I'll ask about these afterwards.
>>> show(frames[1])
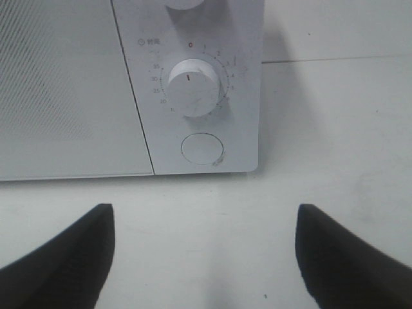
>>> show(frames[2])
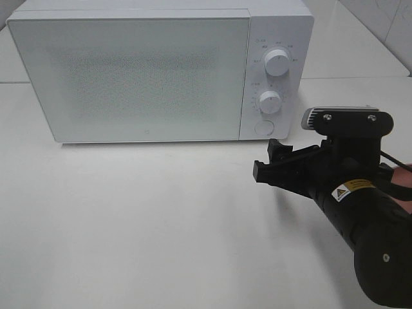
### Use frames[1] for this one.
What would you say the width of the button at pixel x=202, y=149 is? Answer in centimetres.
Around 3.5 centimeters across.

